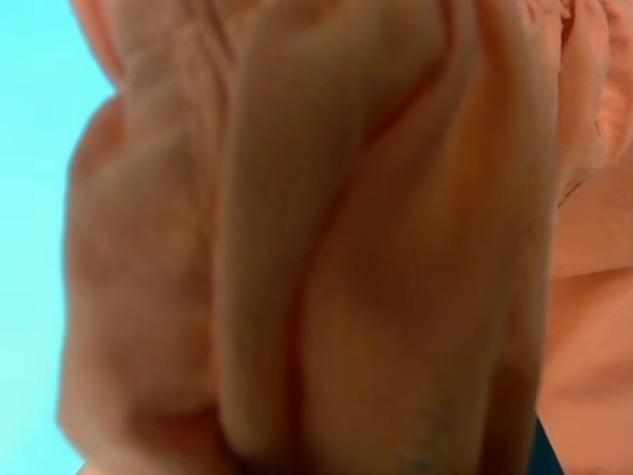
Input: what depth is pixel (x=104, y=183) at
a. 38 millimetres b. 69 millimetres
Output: b
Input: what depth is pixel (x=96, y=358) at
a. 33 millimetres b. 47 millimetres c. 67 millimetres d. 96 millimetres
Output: c
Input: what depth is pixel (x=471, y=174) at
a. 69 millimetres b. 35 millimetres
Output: a
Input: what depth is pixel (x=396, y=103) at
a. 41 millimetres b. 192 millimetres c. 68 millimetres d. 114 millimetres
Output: c
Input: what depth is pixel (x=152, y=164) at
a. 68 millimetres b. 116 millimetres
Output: a
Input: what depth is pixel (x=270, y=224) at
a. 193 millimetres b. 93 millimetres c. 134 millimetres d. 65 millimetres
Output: d
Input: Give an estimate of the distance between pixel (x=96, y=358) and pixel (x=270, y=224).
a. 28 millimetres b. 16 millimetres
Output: a
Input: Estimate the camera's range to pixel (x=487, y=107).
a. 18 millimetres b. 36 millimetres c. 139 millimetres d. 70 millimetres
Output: d
